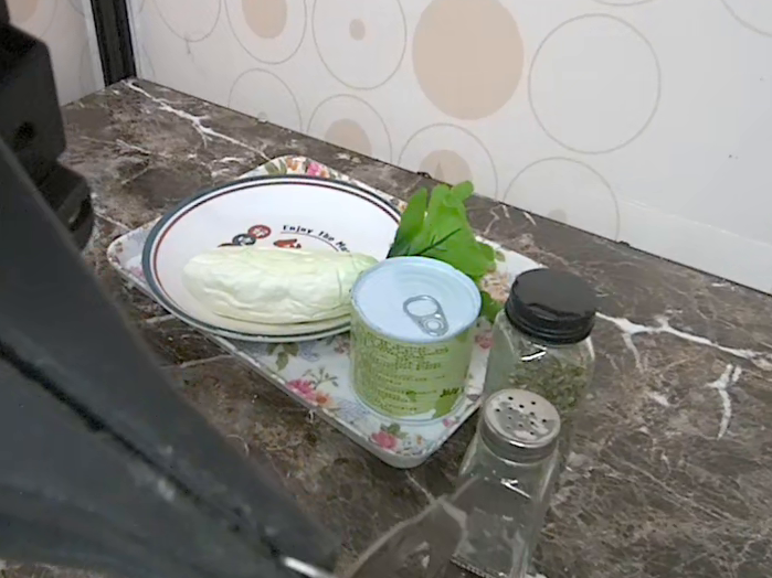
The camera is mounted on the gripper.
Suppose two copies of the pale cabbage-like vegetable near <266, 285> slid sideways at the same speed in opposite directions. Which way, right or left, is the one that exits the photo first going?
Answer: Left.
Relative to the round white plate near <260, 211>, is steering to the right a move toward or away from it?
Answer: Away from.
